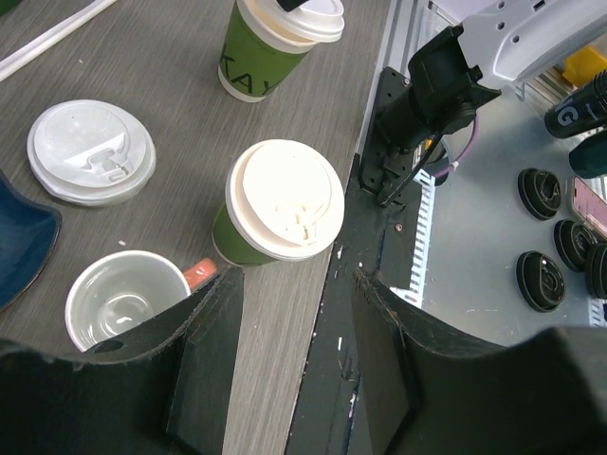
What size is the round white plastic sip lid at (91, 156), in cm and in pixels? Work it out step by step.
Physical span ≈ 8.7 cm
Edge pixels: (91, 100), (91, 205)
Span in the image = 205 − 100 = 105 px
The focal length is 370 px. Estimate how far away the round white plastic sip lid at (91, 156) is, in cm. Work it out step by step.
Depth = focal length × physical span / span in the image = 370 × 8.7 / 105 = 30.7 cm
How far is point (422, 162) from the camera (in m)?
0.430
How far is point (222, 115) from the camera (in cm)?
38.5
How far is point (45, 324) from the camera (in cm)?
26.9
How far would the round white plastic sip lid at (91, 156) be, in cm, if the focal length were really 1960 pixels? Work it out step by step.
Depth = focal length × physical span / span in the image = 1960 × 8.7 / 105 = 162.4 cm
